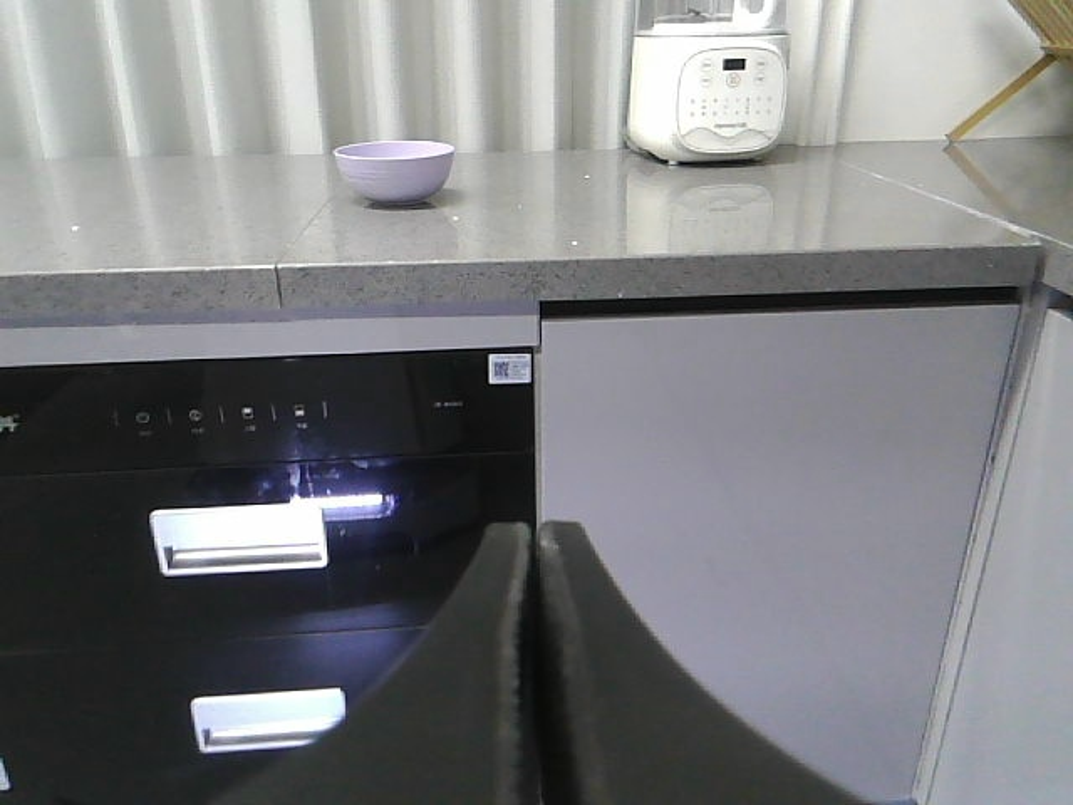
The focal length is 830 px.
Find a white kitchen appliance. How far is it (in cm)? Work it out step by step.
Pixel: (710, 57)
Opposite edges: (631, 81), (787, 81)
Apparent size = 787 − 631 = 156 px
Real size ≈ 21.6 cm
Depth = focal length × real size / apparent size = 830 × 21.6 / 156 = 114.9 cm
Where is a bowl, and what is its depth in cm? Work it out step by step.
Pixel: (393, 171)
Opposite edges: (341, 172), (448, 172)
Apparent size = 448 − 341 = 107 px
Real size ≈ 11.5 cm
Depth = focal length × real size / apparent size = 830 × 11.5 / 107 = 89.2 cm
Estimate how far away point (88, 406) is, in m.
0.766
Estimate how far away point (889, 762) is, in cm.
103.0
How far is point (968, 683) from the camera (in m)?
0.932
